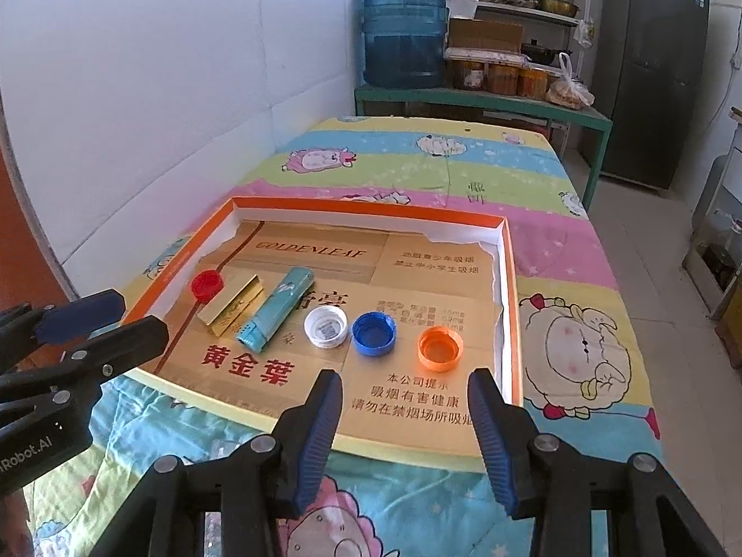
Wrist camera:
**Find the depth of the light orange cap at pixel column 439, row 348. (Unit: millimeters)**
235 millimeters.

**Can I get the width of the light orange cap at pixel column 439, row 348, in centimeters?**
3.1 centimeters.

